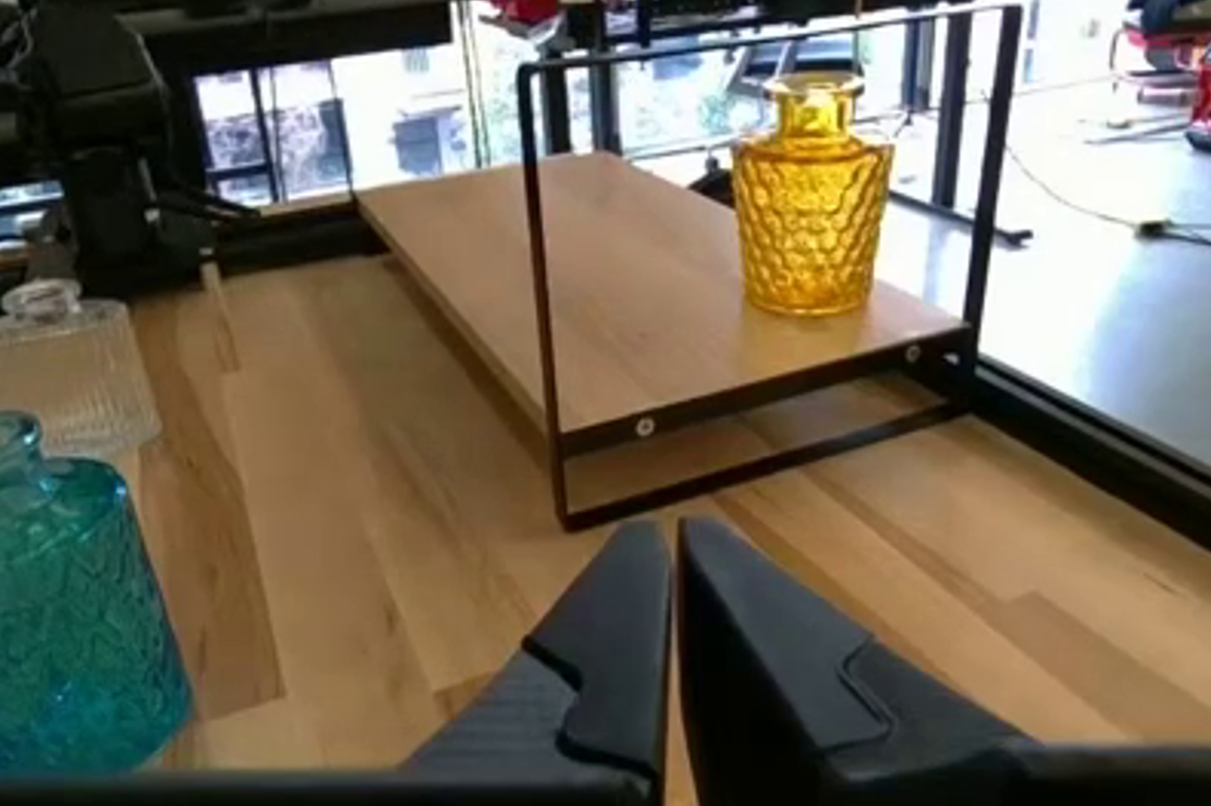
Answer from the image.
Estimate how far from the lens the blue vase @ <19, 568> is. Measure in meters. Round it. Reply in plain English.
The distance from the camera to the blue vase @ <19, 568> is 0.26 m.

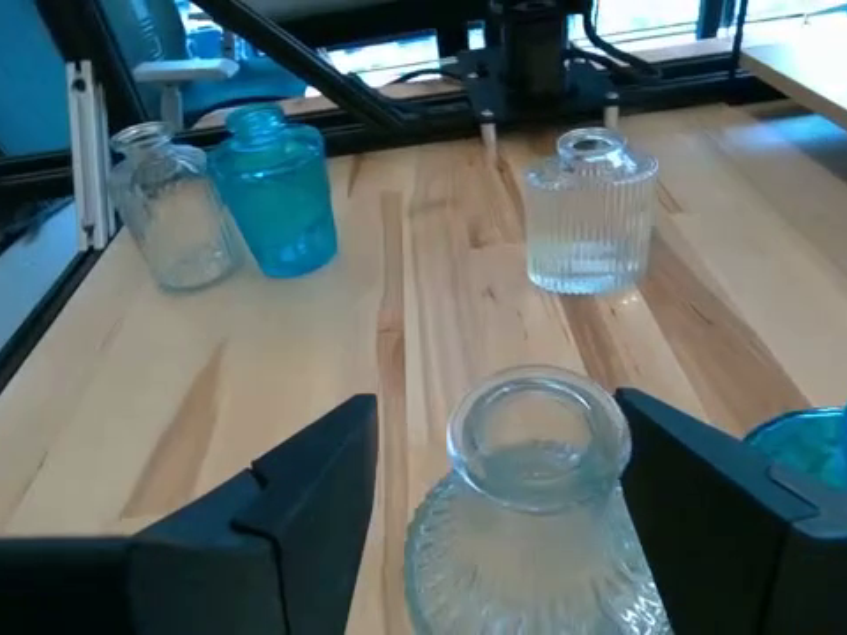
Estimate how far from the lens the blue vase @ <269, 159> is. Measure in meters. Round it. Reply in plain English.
The distance from the camera to the blue vase @ <269, 159> is 0.33 m.

